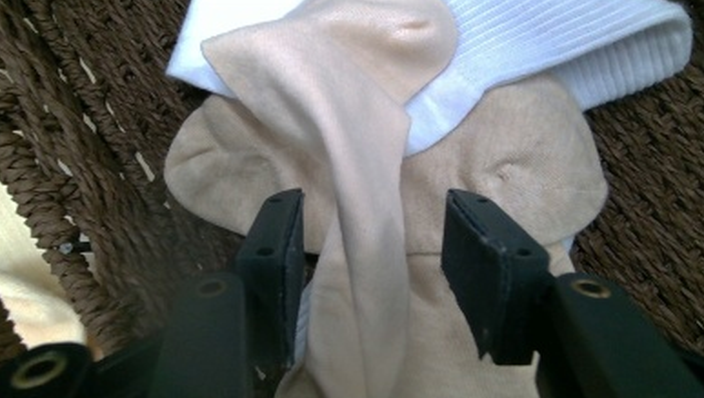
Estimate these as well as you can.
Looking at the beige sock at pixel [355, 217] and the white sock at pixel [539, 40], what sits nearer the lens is the beige sock.
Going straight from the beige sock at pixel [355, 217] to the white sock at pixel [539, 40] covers 104 millimeters.
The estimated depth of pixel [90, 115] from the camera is 173 millimeters.
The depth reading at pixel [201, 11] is 158 millimeters.
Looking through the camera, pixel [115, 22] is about 175 millimeters away.
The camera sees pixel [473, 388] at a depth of 133 millimeters.
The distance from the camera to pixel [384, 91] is 139 millimeters.
